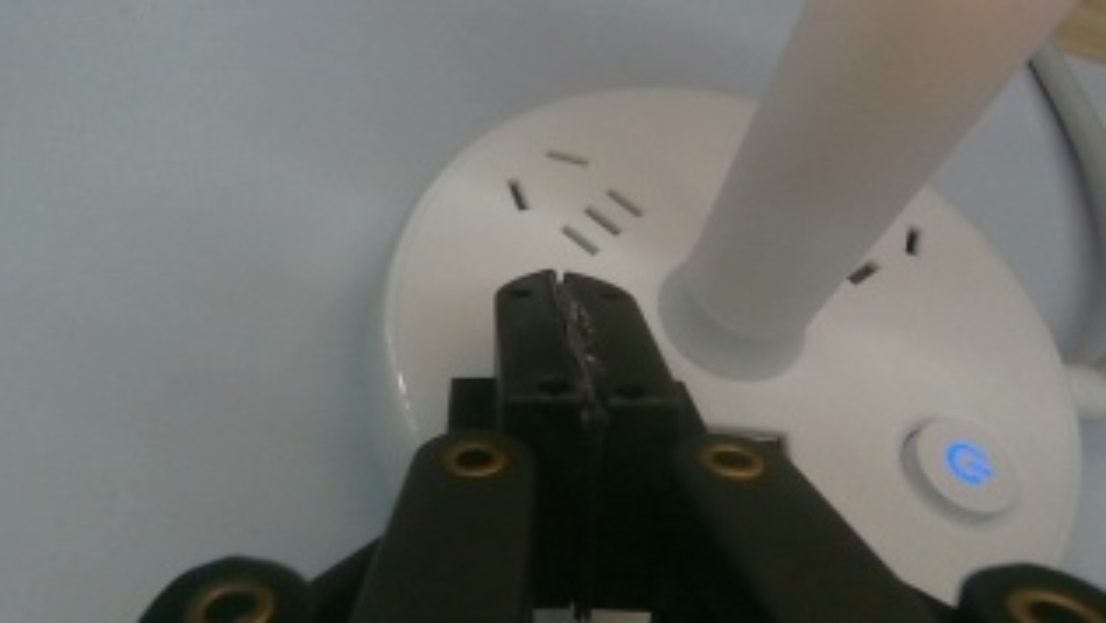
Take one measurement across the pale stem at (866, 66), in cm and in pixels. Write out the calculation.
True span ≈ 2.1 cm
Opposite edges: (801, 13), (957, 139)
Span in the image = √((957 - 801)² + (139 - 13)²) = 201 px
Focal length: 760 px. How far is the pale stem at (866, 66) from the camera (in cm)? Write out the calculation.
Distance from the camera = focal length · true span / span in the image = 760 · 2.1 / 201 = 7.9 cm
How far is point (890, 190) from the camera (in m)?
0.088
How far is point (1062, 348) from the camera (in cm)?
16.7
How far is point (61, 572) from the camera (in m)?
0.124
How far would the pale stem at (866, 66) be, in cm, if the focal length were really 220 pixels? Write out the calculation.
Distance from the camera = focal length · true span / span in the image = 220 · 2.1 / 201 = 2.3 cm
